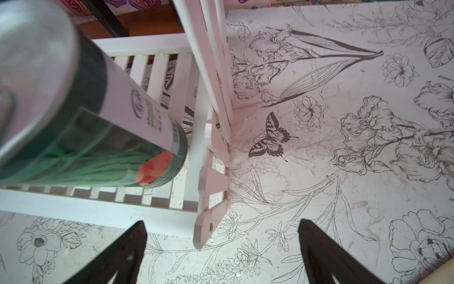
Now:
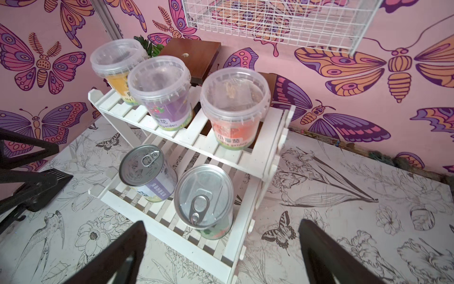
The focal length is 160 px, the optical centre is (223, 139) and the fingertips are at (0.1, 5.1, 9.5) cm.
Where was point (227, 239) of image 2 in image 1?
[185, 173]
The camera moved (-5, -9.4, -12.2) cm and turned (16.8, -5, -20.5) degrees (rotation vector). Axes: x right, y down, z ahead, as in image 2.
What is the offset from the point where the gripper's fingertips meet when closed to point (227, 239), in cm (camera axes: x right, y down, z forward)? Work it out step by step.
Same point in image 1: (185, 173)
Lens distortion: small
Corrected for the turn = (185, 173) rotated by (-16.8, 5, 20.5) degrees = (177, 209)
Disparity in x = 177 - 227 = -50 px
Pixels from centre = 177 - 223 = -46 px
Depth = (focal length * move right - pixels from centre * move ahead) / disparity = (160 * (-5) - (-46) * (-12.2)) / (-50) = (-800 - 561.2) / (-50) = -1361.2 / (-50) = 27.2 cm
Right of the camera: about 0.8 cm
Down from the camera: about 15.9 cm
From the fingertips = (right, down, depth) - fingertips = (0.8, 15.9, 27.2) - (0.1, 5.1, 9.5) = (0.7, 10.8, 17.7) cm
Between the fingers? no
